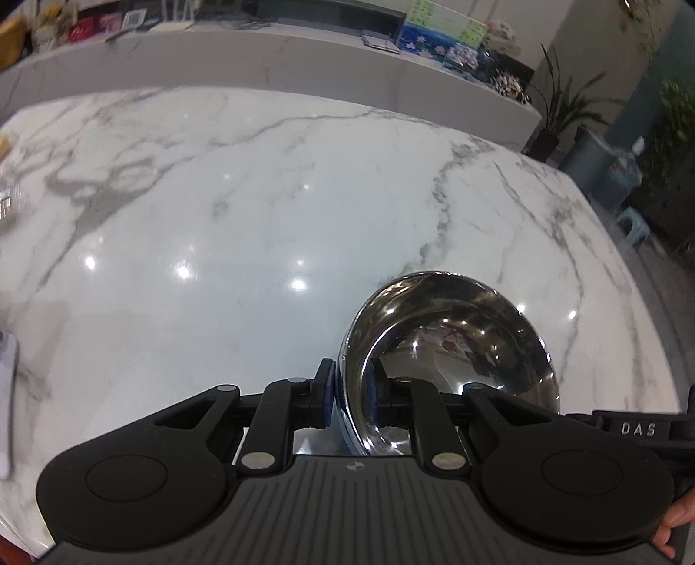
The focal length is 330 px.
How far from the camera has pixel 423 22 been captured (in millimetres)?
1046

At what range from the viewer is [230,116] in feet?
1.08

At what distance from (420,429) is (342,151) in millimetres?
323

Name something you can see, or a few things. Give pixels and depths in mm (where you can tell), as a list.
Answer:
- steel bowl (446, 347): 183 mm
- white marble table (217, 218): 239 mm
- stool (634, 222)
- long counter (260, 56): 983 mm

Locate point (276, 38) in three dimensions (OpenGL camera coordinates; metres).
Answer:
(-0.294, 0.953, -0.933)

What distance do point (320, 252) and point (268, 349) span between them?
0.09m

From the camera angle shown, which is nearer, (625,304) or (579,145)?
(625,304)

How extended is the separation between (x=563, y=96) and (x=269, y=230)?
173.5 centimetres

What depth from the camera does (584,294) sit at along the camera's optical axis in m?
0.32

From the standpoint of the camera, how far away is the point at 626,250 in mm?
1391

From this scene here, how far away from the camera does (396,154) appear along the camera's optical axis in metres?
0.36

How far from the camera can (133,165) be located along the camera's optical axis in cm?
24.8

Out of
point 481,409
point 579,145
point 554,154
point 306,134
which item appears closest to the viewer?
point 481,409

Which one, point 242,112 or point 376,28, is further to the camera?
point 376,28

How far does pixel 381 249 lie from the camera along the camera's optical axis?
265mm

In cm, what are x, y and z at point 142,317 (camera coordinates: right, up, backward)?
(-13.8, -1.8, -17.8)

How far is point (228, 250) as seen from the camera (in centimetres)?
22.5

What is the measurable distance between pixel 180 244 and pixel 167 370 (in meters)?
0.10
